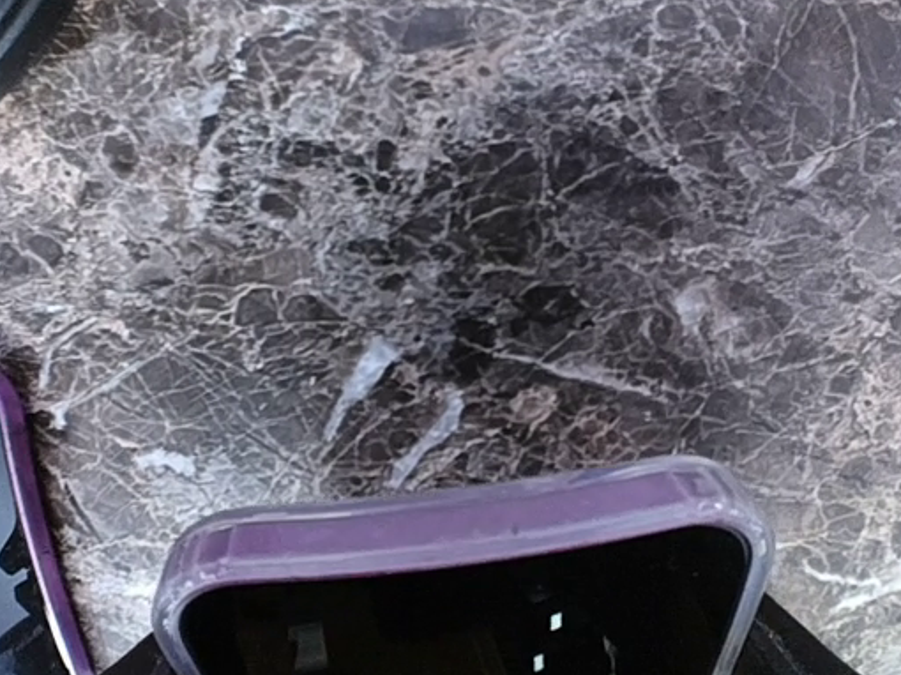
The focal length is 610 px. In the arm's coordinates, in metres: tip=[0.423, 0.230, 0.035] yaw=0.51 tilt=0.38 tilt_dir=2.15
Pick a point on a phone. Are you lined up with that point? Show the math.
Phone: at (460, 583)
Spot straight below the gripper: (482, 551)
Error right in the picture ≈ 0.000 m
Error up in the picture ≈ 0.022 m (as if seen from straight overhead; perspective puts the point's pixel below the landing spot)
Picture right, in the arm's axes = (cos(yaw), sin(yaw)) = (cos(0.51), sin(0.51)) = (0.873, 0.488)
Picture up, in the arm's axes = (-sin(yaw), cos(yaw)) = (-0.488, 0.873)
Move = error right × picture right + error up × picture up = 0.000 × (0.873, 0.488) + 0.022 × (-0.488, 0.873) = (-0.011, 0.019) m
Goal = tip + move = (0.423, 0.230) + (-0.011, 0.019) = (0.412, 0.249) m
Distance to move = √((-0.011)² + 0.019²) = 0.022 m
Lined up (within 0.02 m)? 0.022 ≥ 0.02, so no
